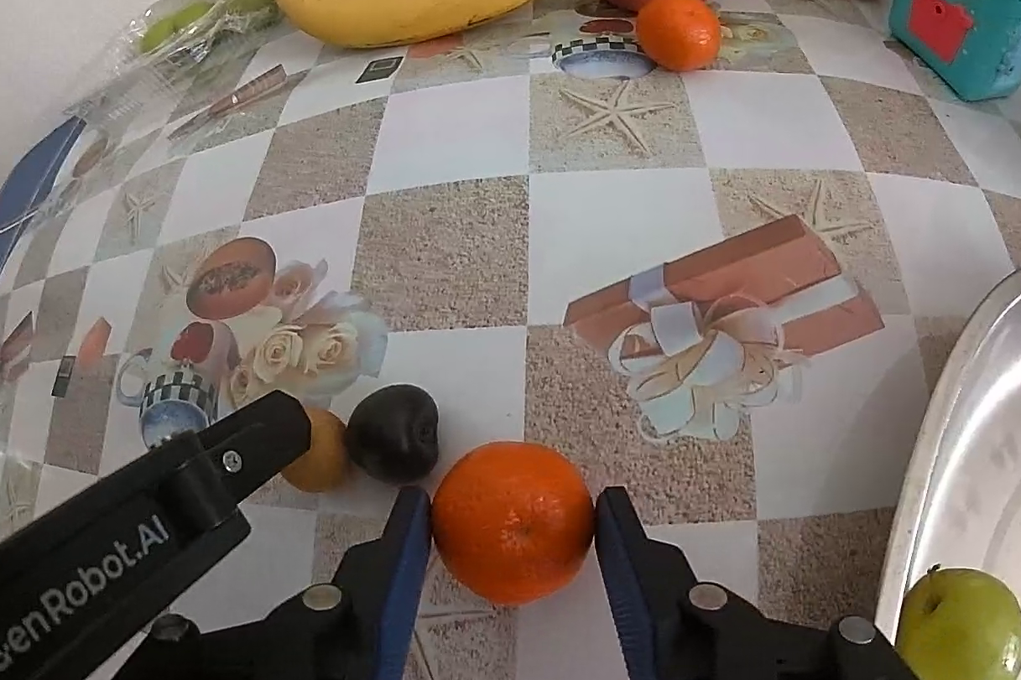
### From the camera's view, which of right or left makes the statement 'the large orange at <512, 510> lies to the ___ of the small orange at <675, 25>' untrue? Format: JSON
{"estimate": "right"}

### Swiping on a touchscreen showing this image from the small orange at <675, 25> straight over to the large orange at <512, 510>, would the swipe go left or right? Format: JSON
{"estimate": "left"}

